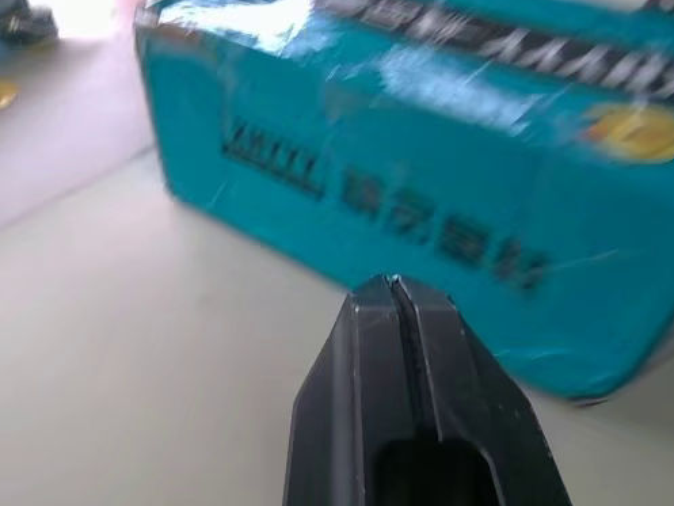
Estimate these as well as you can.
* **range to the point at (445, 262) (cm):** 19
* **true distance the point at (482, 30) to the point at (445, 262) (cm):** 10
* **the point at (37, 235) observed depth (cm):** 26
* **camera-to-point at (643, 56) distance (cm):** 19
* **the point at (290, 82) distance from viewpoint (cm):** 19
* **the point at (581, 75) distance to camera (cm):** 18
* **camera range to the point at (244, 148) (cm):** 22
